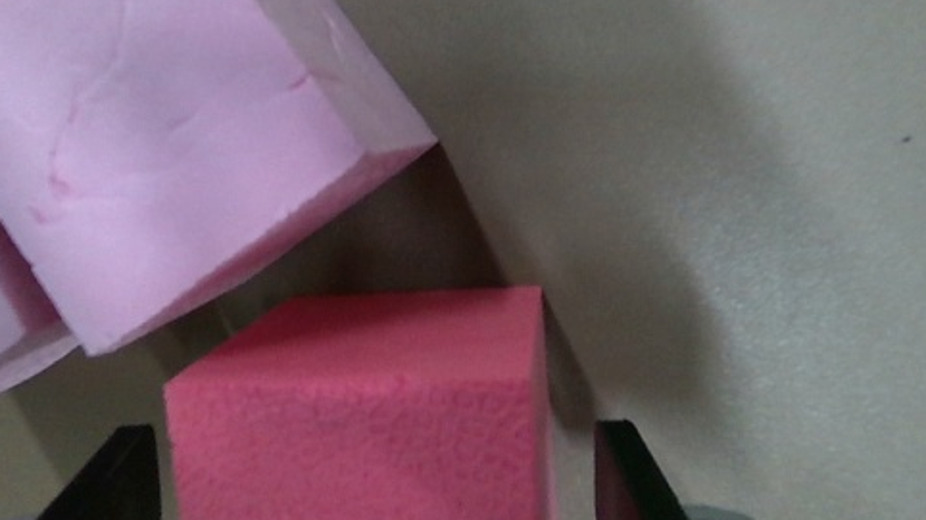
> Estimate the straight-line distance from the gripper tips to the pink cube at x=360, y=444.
2.1 inches
